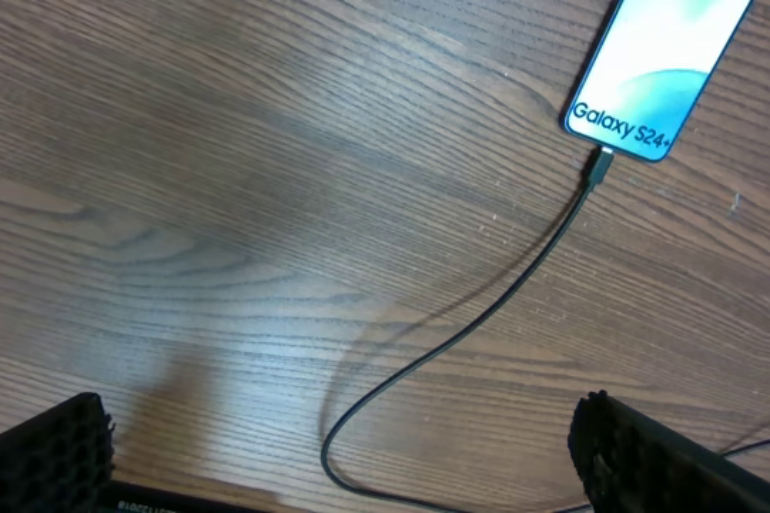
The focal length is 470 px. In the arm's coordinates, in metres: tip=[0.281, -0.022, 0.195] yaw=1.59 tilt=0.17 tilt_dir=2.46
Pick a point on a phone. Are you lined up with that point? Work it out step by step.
Phone: at (668, 36)
Where the gripper would land: (295, 205)
Offset right in the picture ≈ 0.213 m
Offset up in the picture ≈ 0.100 m
Picture right, in the arm's axes = (cos(yaw), sin(yaw)) = (cos(1.59), sin(1.59)) = (-0.019, 1.000)
Picture up, in the arm's axes = (-sin(yaw), cos(yaw)) = (-1.000, -0.019)
Move = offset right × picture right + offset up × picture up = 0.213 × (-0.019, 1.000) + 0.100 × (-1.000, -0.019) = (-0.104, 0.211) m
Target = tip + move = (0.281, -0.022) + (-0.104, 0.211) = (0.177, 0.189) m
Length of the move = √((-0.104)² + 0.211²) = 0.235 m
Lined up (within 0.02 m)? 0.235 ≥ 0.02, so no
